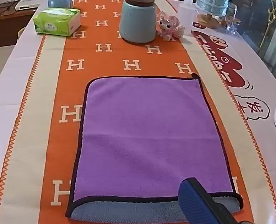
At what distance from the camera does the pink toy at (171, 25) appear?
Approximately 66.6 centimeters.
At what distance from the camera does the green tissue box at (56, 21) appear?
Approximately 61.6 centimeters.
At what distance from the camera does the purple towel at (152, 139) appear?
Approximately 41.7 centimeters.
At what distance from the camera does the squeeze bottle at (188, 13) appear?
Approximately 69.1 centimeters.
At what distance from the camera does the blue jar at (138, 18) appear?
Approximately 59.6 centimeters.
